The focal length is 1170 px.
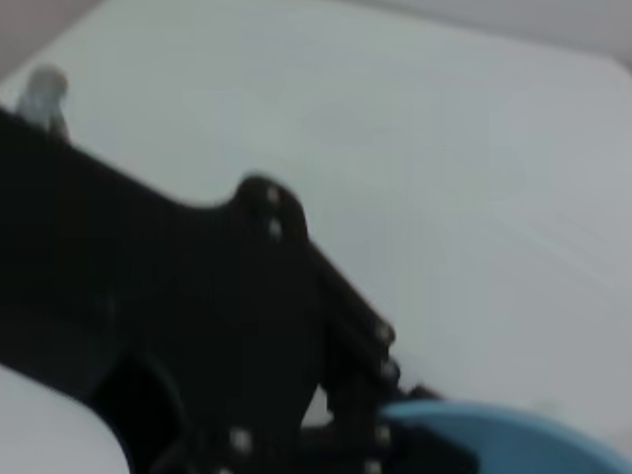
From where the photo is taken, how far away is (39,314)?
0.708 ft

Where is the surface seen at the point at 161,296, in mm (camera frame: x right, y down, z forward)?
(-30, 12, 225)

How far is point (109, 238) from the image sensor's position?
0.222m

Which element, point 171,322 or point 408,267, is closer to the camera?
point 171,322

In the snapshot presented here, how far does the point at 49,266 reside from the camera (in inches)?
8.47

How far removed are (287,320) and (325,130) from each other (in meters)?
0.307

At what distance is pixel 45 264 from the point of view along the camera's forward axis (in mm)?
215

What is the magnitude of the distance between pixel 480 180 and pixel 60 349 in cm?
29.0

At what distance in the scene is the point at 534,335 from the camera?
422 millimetres

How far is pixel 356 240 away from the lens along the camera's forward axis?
18.98 inches

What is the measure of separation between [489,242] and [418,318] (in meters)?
0.043

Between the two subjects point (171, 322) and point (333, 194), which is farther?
point (333, 194)

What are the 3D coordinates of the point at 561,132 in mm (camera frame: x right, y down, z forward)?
(101, -43, 488)

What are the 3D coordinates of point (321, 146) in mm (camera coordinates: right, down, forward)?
(3, -41, 532)

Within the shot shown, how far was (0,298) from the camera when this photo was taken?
0.213 metres

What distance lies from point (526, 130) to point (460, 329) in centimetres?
10.7

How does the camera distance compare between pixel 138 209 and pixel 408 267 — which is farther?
pixel 408 267

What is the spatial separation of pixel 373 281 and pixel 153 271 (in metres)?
0.244

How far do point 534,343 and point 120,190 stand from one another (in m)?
0.230

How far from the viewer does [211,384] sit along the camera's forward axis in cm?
22.8

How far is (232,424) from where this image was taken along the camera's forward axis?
0.229 metres
